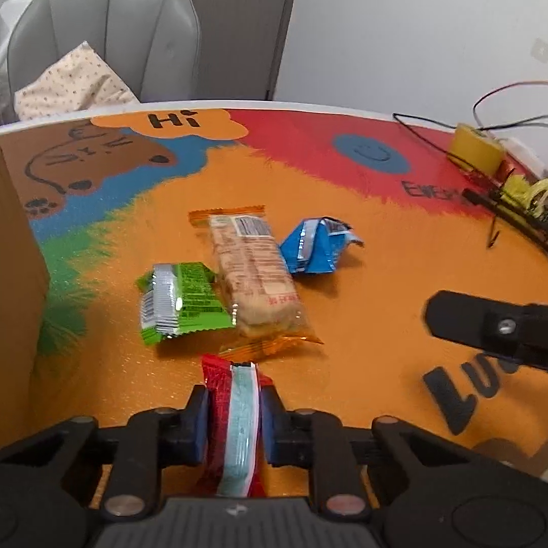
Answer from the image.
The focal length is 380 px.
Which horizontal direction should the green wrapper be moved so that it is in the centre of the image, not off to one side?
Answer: Right
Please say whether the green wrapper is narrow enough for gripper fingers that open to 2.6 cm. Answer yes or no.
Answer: No
